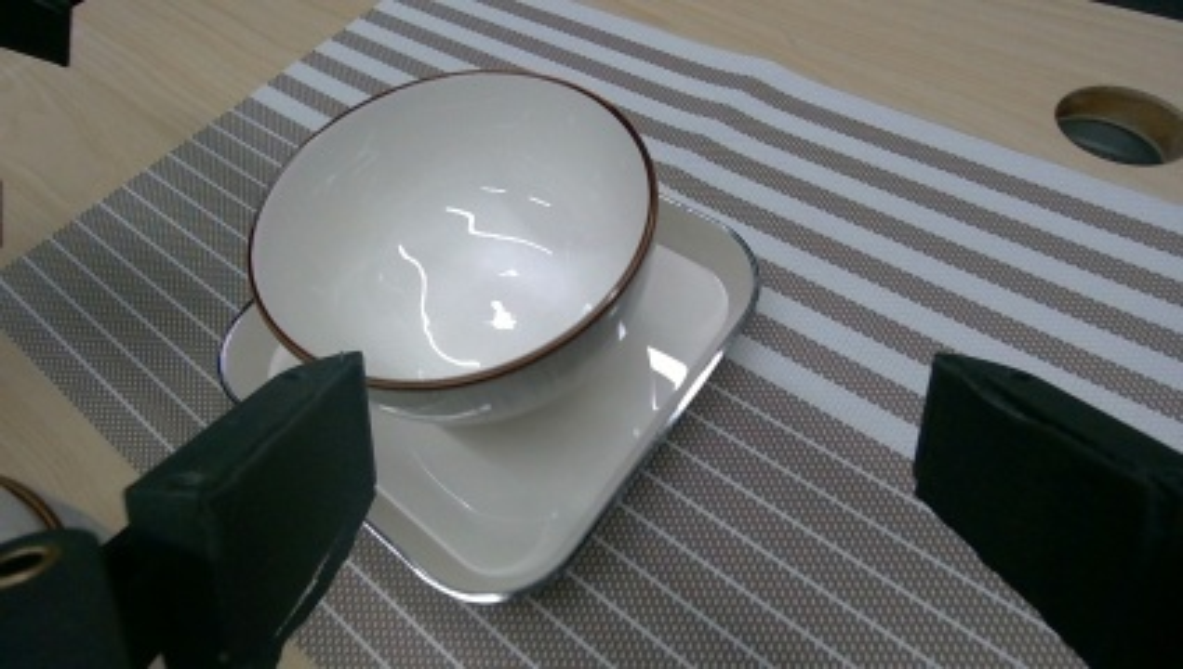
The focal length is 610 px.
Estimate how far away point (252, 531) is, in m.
0.062
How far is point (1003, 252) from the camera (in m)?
0.226
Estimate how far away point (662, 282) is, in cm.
22.9
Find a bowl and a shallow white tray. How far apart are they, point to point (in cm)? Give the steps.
Bowl: pixel (450, 168), depth ≈ 20.6 cm
Shallow white tray: pixel (498, 491), depth ≈ 19.4 cm
Offset in the image plane ≈ 10.8 cm
Depth offset = 20.6 - 19.4 = 1.2 cm
Distance = sqrt(offset in the image plane^2 + depth offset^2) = sqrt(10.8^2 + 1.2^2) = 10.9 cm
